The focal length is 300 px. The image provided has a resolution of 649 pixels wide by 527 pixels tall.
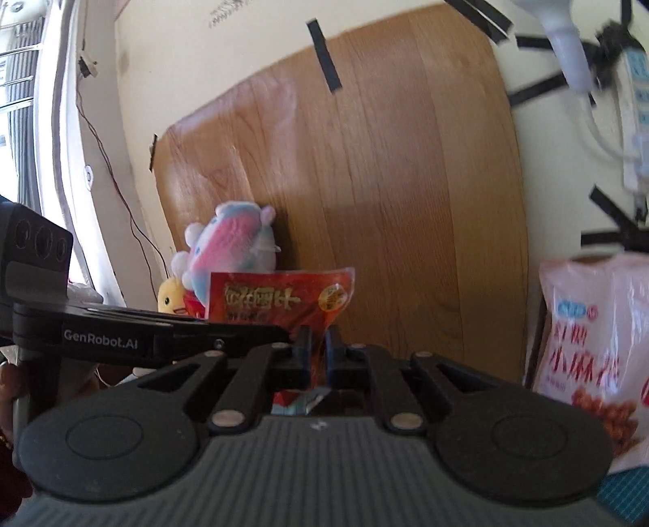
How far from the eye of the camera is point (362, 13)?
0.300 m

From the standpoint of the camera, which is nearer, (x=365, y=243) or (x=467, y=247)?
(x=467, y=247)

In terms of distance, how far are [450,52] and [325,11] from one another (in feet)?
0.636

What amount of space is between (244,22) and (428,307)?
56.1 centimetres

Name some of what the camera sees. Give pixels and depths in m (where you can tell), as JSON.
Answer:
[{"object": "pink-and-blue plush toy", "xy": [231, 247], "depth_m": 0.413}, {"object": "large pink snack bag", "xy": [588, 345]}]

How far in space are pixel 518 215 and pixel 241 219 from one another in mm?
366

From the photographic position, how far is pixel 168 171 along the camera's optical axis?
63.5 cm

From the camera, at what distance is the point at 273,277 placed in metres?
0.150

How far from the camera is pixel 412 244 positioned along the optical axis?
37.3cm

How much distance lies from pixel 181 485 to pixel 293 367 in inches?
2.27

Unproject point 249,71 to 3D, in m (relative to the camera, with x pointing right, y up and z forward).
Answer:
(-0.117, 0.322, 0.428)

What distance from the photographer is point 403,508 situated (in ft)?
0.108

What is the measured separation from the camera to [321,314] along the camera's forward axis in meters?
0.151

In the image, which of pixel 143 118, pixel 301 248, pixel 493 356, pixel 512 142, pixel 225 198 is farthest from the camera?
pixel 143 118

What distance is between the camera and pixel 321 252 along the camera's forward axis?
18.55 inches

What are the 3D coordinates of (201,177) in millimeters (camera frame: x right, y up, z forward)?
(-241, 174, 573)

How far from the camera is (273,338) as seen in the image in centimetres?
14.2

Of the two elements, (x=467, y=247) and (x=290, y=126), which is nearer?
(x=467, y=247)
